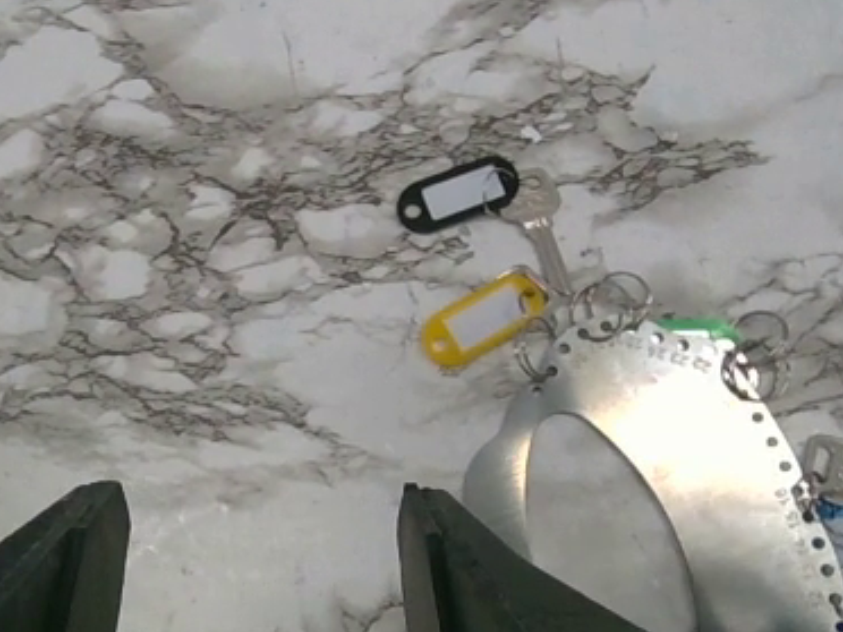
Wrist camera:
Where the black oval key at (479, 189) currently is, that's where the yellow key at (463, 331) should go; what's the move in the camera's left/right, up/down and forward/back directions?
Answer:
right 0.8 centimetres / up 5.6 centimetres / forward 1.0 centimetres
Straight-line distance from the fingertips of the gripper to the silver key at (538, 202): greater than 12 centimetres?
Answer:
yes
